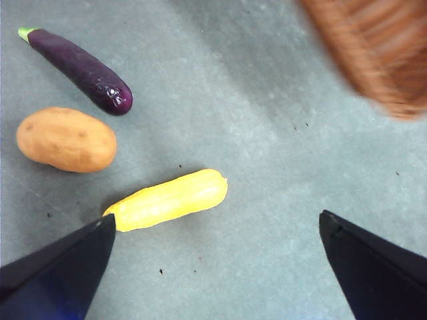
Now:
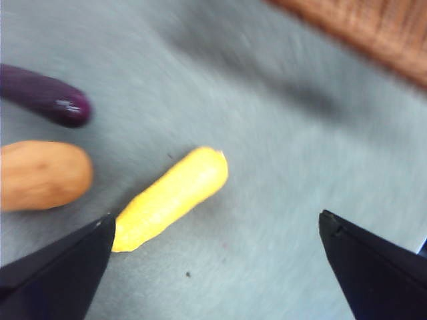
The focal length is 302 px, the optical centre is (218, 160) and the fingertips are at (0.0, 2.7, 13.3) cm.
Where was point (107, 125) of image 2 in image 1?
[138, 122]
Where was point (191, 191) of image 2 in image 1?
[191, 200]
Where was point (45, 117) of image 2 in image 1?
[90, 97]
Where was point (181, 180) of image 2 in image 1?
[186, 188]
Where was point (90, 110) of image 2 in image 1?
[130, 105]
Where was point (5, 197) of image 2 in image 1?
[39, 147]
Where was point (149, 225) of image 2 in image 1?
[148, 214]
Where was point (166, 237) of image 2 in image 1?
[154, 232]
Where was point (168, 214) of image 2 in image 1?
[166, 211]
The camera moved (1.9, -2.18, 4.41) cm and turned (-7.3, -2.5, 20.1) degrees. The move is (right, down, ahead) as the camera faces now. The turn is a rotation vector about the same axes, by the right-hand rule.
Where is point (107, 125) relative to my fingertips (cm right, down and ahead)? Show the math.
In image 1: (138, 122)
Lens distortion: small
Without the rotation = (138, 122) rotated by (7.3, 2.5, -20.1) degrees = (135, 112)
Disparity in x = 135 - 107 = 28 px
Pixels from centre = 135 - 218 = -83 px
Depth = (focal length × move right - pixels from centre × move ahead) / disparity = (302 × 1.9 - (-83) × 4.41) / 28 = (573.8 - (-366.03)) / 28 = 939.83 / 28 = 33.6 cm
Right of the camera = (x - centre x) × depth / focal length = (107 - 218) × 33.6 / 302 = -12.3 cm
Down from the camera = (y - centre y) × depth / focal length = (125 - 160) × 33.6 / 302 = -3.9 cm
From the fingertips = (right, down, depth) - fingertips = (-12.3, -3.9, 33.6) - (0.0, 2.7, 13.3) = (-12.3, -6.6, 20.3) cm
Would closing now pinch that exact spot? no
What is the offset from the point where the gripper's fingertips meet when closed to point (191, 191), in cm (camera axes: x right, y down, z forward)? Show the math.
In image 1: (191, 200)
Lens distortion: small
Without the rotation = (191, 200) rotated by (7.3, 2.5, -20.1) degrees = (213, 166)
Disparity in y = 166 - 191 = -25 px
Pixels from centre = 166 - 160 = 6 px
Depth = (focal length × move down - pixels from centre × move ahead) / disparity = (302 × (-2.18) - 6 × 4.41) / (-25) = (-658.36 - 26.46) / (-25) = -684.82 / (-25) = 27.4 cm
Right of the camera = (x - centre x) × depth / focal length = (191 - 218) × 27.4 / 302 = -2.4 cm
Down from the camera = (y - centre y) × depth / focal length = (191 - 160) × 27.4 / 302 = 2.8 cm
From the fingertips = (right, down, depth) - fingertips = (-2.4, 2.8, 27.4) - (0.0, 2.7, 13.3) = (-2.4, 0.1, 14.1) cm
Would closing now pinch that exact spot? no
